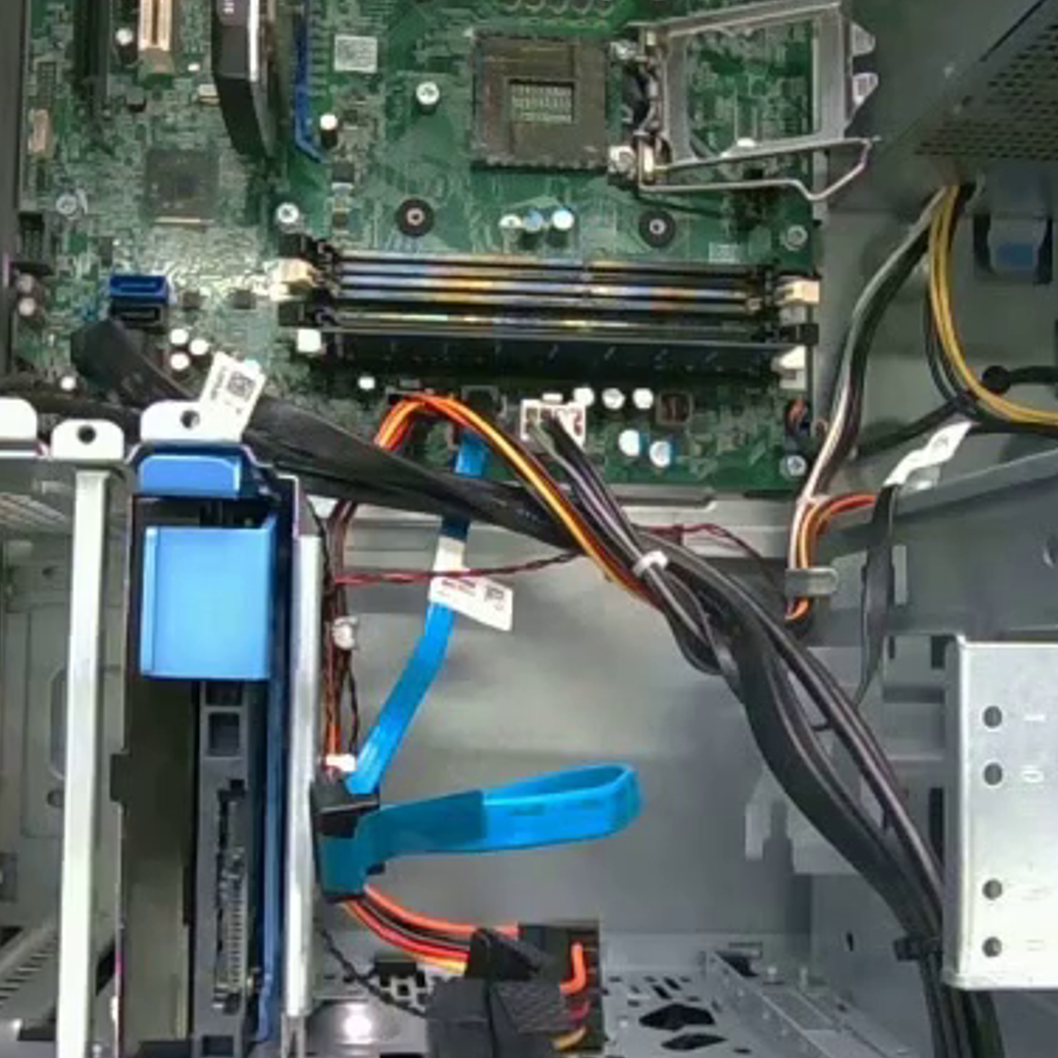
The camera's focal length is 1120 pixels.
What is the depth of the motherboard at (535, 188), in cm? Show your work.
Actual size: about 24.4 cm
Edges: (22, 155), (817, 207)
Size in pixels = sqrt((817 - 22)^2 + (207 - 155)^2) = 797 px
Distance = focal length * actual size / size in pixels = 1120 * 24.4 / 797 = 34.3 cm
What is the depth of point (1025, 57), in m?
0.267
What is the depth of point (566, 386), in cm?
33.6
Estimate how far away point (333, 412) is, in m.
0.337
